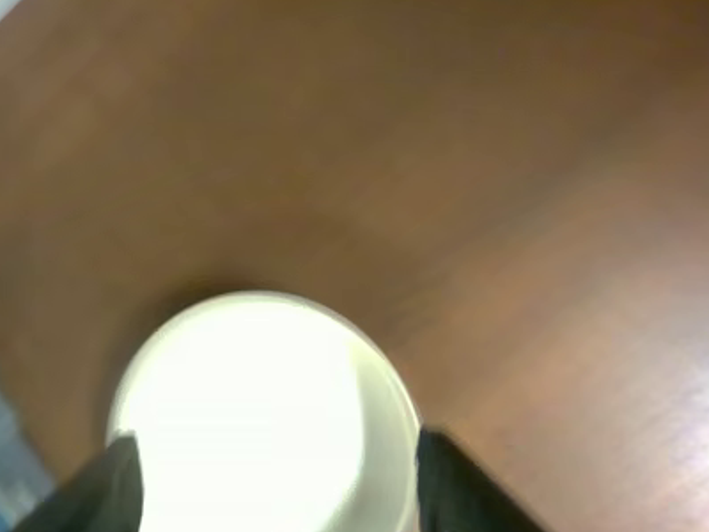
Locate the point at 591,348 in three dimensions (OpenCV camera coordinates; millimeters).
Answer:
(151, 53, 402)

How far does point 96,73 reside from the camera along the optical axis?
1.423 feet

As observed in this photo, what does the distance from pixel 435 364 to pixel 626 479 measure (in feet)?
0.45

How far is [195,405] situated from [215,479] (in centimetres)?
5.5

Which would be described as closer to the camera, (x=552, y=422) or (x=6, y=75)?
(x=552, y=422)

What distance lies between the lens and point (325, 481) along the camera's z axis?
40.7cm

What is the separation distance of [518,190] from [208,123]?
0.23 m

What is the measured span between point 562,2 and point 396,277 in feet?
0.72

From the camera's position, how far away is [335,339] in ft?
1.35

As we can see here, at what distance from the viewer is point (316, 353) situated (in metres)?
0.41

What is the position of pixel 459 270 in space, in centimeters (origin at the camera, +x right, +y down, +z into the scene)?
(7.0, 0.3, 40.9)

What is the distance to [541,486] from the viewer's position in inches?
15.73

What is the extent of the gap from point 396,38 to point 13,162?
319 mm

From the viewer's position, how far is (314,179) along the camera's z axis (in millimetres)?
419

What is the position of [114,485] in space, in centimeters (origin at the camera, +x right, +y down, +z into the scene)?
(-3.2, 3.0, 7.4)

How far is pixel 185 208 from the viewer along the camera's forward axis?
424 mm

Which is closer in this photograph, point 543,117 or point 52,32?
point 543,117

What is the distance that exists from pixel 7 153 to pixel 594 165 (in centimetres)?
44.4

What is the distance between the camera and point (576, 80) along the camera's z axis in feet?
1.35

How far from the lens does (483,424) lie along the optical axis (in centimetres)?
40.3

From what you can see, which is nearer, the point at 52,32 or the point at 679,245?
the point at 679,245
